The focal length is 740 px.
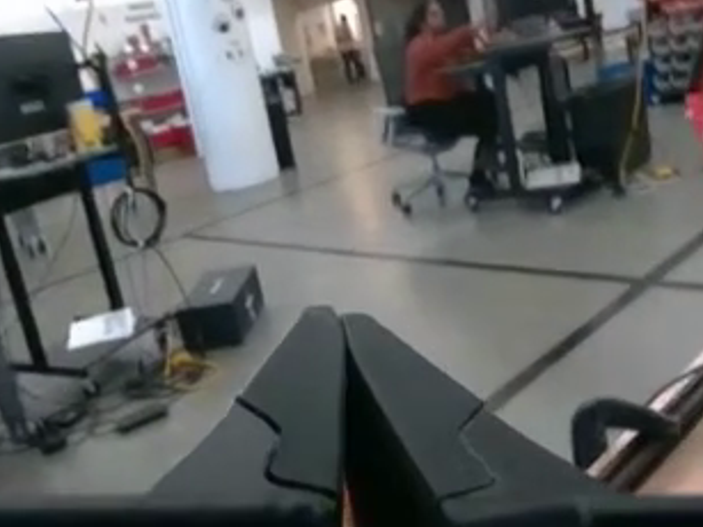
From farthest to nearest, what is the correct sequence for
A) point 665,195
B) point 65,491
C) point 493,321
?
point 665,195 > point 493,321 > point 65,491

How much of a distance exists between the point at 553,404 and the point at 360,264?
5.536ft

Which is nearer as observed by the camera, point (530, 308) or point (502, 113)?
point (530, 308)

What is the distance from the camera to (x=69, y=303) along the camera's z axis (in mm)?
3838

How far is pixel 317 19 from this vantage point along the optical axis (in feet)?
19.402

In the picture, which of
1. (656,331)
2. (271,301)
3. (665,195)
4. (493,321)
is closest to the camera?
(656,331)

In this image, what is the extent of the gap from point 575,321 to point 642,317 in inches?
8.84

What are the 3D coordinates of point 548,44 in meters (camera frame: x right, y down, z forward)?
(1.055, -1.191, 4.083)

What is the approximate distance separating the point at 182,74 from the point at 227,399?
143.15 inches

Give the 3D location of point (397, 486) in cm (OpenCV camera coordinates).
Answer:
(0.4, 2.2, 7.6)

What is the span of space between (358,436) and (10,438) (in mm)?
2948

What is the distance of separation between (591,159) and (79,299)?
9.752ft

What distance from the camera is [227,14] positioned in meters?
5.520

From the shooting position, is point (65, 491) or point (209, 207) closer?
point (65, 491)

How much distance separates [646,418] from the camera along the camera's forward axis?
0.623 m

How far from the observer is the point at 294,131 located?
6127 mm

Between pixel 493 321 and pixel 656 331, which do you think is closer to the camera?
pixel 656 331

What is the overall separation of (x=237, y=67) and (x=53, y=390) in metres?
3.392

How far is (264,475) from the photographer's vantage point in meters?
0.062

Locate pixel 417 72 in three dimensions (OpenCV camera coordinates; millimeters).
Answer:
(377, -1124, 4349)

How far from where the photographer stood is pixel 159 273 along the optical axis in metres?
4.000

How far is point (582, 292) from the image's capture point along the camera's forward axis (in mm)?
3105

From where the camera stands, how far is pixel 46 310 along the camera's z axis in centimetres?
377.4
